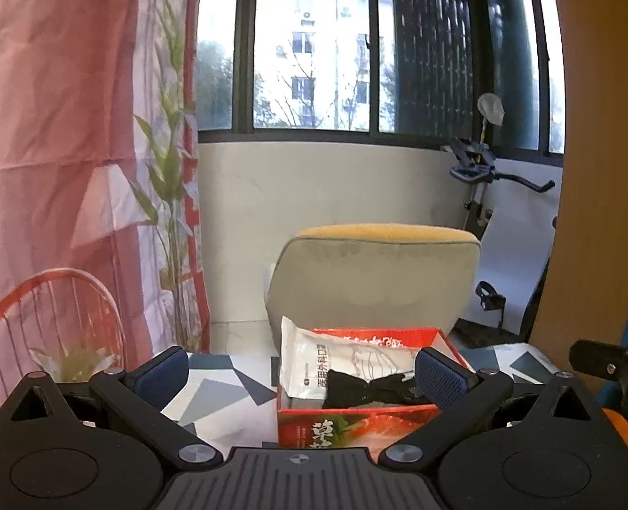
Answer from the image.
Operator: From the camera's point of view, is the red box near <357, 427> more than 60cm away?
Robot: no
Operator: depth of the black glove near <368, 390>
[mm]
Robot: approx. 484mm
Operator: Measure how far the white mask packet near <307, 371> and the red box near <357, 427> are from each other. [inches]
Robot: approx. 5.1in
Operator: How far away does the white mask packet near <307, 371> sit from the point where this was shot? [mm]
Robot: approx. 529mm
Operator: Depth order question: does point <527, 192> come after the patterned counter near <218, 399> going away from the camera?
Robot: yes
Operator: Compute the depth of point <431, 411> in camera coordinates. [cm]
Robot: approx. 43.2cm
